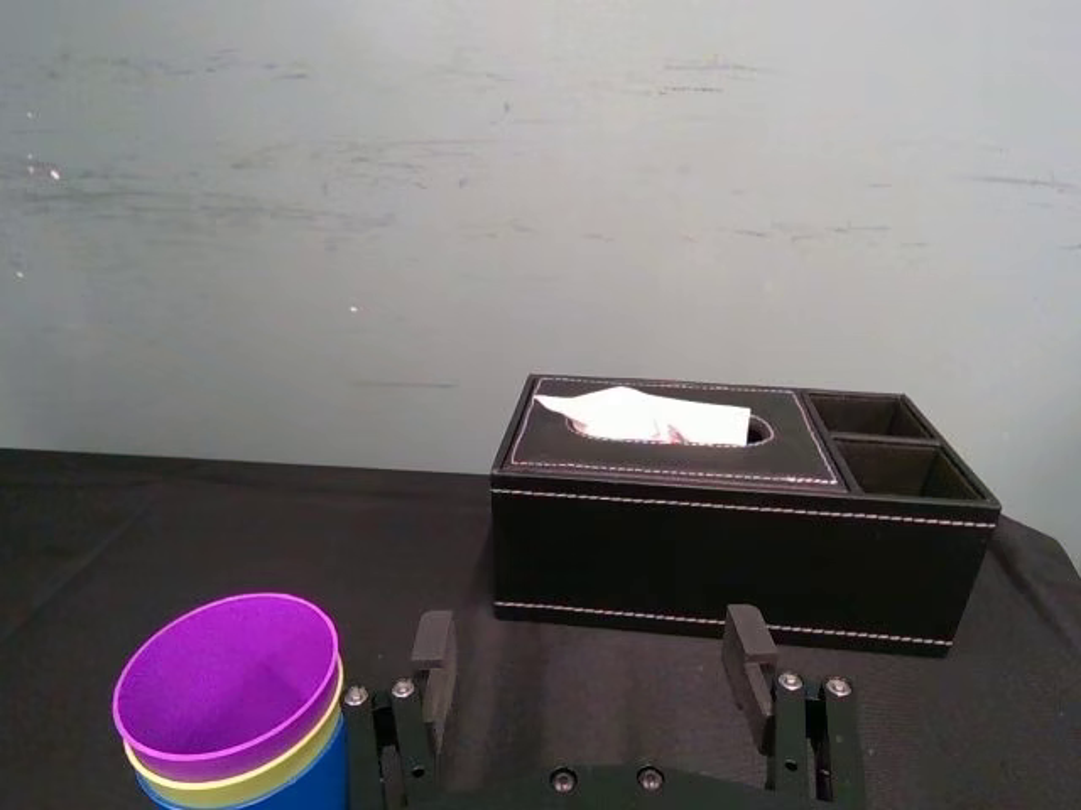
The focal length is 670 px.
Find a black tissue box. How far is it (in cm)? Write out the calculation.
Position in the image: (847, 523)
Edge pixels: (492, 489), (990, 531)
Span in pixels = sqrt((990 - 492)^2 + (531 - 489)^2) = 500 px
Physical span: about 23.5 cm
Distance from the camera = focal length * physical span / span in pixels = 670 * 23.5 / 500 = 31.5 cm
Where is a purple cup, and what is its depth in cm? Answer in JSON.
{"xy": [227, 687], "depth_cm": 23.7}
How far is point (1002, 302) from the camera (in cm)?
65.5
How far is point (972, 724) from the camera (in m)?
0.31
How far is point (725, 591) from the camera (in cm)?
34.0
